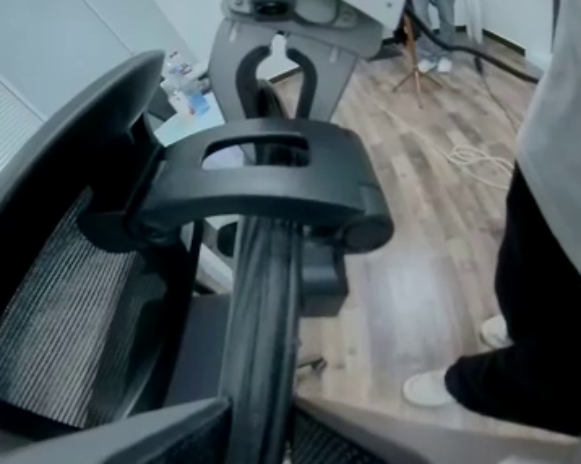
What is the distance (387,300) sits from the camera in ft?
3.486

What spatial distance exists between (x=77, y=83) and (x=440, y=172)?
2.198m

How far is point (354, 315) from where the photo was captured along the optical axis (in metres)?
1.072

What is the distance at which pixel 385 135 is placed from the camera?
1.749m

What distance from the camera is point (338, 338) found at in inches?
40.46

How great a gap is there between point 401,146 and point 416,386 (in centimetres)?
143.0

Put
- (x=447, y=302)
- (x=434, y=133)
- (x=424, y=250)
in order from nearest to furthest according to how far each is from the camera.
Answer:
(x=447, y=302), (x=424, y=250), (x=434, y=133)

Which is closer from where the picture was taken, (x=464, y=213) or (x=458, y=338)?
(x=458, y=338)

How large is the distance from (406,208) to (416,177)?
24.5cm

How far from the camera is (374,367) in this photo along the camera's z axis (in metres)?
0.902

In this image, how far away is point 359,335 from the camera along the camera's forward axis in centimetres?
100.8

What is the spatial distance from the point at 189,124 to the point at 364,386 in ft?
4.640

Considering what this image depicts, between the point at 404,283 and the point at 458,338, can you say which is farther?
the point at 404,283

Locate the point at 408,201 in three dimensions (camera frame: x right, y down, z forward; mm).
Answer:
(646, -178, 1347)

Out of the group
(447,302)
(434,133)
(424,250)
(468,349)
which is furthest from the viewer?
(434,133)

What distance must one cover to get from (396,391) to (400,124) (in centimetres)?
173.5

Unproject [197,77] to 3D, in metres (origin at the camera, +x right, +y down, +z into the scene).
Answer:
(-0.725, -1.346, 1.877)

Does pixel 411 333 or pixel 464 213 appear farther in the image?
pixel 464 213

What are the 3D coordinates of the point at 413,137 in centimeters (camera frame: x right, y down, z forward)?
(83.8, -66.1, 163.9)

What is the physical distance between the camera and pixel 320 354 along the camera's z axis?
1.003 meters

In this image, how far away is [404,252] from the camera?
1.178 meters

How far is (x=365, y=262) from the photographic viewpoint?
4.007 feet

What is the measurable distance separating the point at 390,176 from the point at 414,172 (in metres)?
0.145
